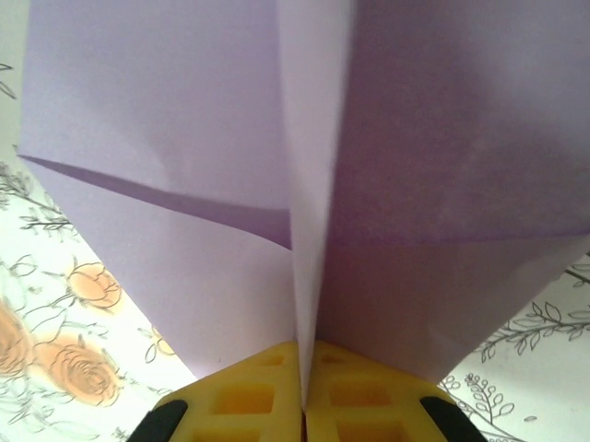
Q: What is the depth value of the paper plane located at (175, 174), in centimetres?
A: 9.2
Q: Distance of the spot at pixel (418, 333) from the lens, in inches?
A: 3.6
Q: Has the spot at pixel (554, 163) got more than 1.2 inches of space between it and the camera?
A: yes
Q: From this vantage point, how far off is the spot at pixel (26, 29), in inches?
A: 3.5
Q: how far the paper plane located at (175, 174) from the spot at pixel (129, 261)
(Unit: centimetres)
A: 3.2
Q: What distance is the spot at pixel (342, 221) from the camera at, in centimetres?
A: 8.7
